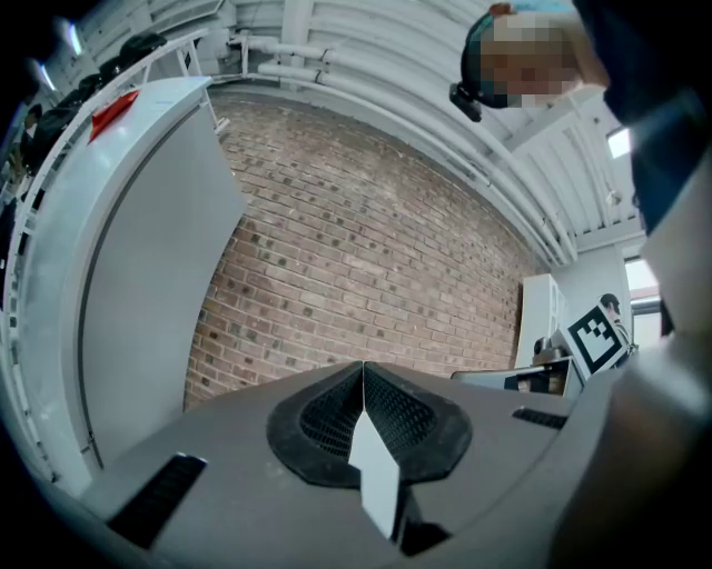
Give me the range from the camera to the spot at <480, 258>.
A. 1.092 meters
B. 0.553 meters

A

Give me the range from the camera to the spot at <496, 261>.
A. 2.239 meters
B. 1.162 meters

B

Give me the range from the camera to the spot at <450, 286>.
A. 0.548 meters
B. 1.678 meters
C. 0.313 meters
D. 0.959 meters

D

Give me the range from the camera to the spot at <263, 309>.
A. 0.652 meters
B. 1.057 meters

A

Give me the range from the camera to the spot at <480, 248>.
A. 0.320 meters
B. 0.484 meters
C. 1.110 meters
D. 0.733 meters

C

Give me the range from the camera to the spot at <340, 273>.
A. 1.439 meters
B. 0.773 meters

B

